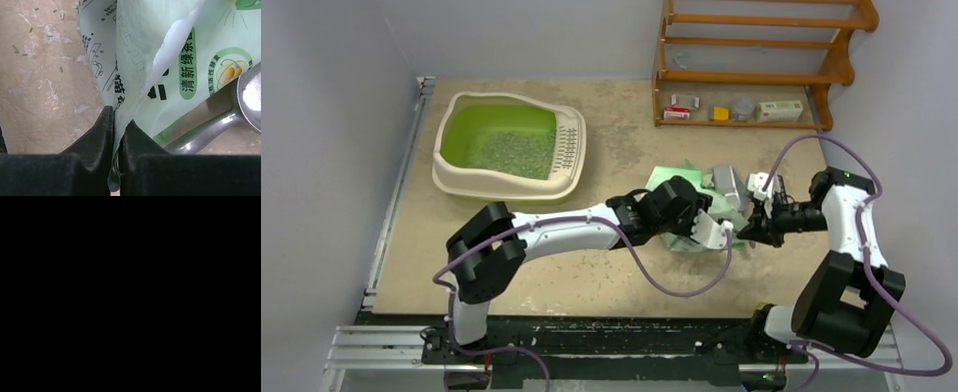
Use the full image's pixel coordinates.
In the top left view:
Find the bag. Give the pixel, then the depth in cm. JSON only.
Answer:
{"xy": [163, 5], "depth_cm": 10.0}

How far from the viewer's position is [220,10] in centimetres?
17.4

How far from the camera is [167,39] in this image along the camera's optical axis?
102 mm

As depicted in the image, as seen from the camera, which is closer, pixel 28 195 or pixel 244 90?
pixel 28 195

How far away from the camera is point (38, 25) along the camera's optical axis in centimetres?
27.0

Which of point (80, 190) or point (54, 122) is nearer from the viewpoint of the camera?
point (80, 190)

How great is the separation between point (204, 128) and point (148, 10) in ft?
0.552

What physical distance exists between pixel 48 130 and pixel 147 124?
0.149 metres

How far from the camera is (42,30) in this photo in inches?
10.64

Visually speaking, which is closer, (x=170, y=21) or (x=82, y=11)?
(x=170, y=21)

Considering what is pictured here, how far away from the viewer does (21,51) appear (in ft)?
0.891

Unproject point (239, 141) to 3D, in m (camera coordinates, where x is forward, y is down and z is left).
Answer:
(0.263, 0.045, -0.113)

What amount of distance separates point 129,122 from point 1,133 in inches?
8.67

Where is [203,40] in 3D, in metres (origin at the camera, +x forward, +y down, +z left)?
(0.174, -0.041, -0.052)

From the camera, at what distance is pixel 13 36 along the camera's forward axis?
27.2cm

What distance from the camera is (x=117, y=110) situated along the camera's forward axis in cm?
13.1

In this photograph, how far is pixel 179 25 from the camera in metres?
0.100

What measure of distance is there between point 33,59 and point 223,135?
22.3 cm
